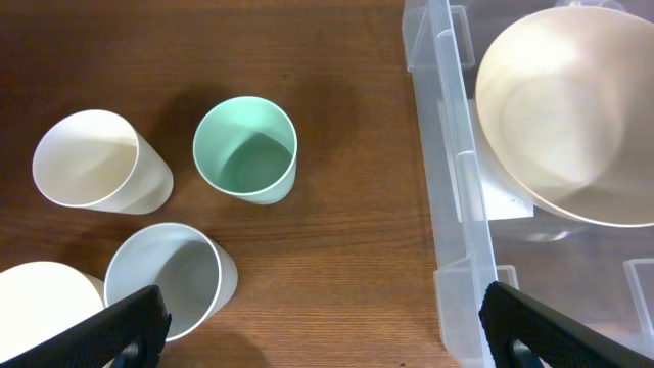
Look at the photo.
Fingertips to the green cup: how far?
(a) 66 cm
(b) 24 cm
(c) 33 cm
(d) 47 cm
(b) 24 cm
